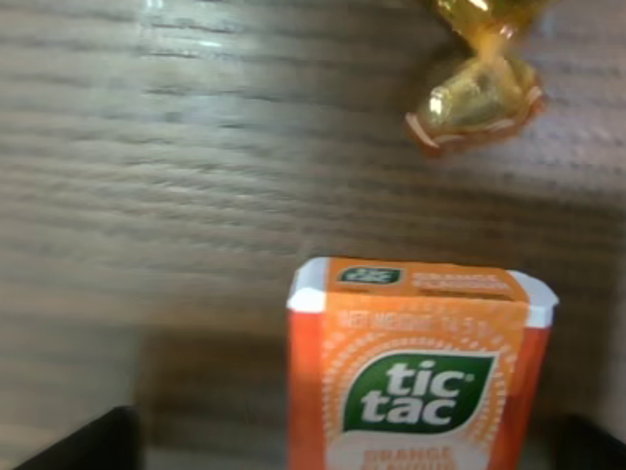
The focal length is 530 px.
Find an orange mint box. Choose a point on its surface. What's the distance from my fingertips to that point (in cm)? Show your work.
Where the fingertips would meet: pixel (337, 445), depth ~ 9.6 cm
Orange mint box: pixel (418, 335), depth ~ 7.8 cm
Ahead = object depth - fingertip depth = 7.8 - 9.6 = -1.8 cm
Right of the fingertips ~ 1.2 cm
Down from the fingertips ~ -2.3 cm
Distance = sqrt(ahead**2 + right**2 + down**2) = sqrt((-1.8)**2 + 1.2**2 + (-2.3)**2) = 3.2 cm
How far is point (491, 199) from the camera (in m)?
0.085
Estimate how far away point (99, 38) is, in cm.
7.9
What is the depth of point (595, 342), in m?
0.092
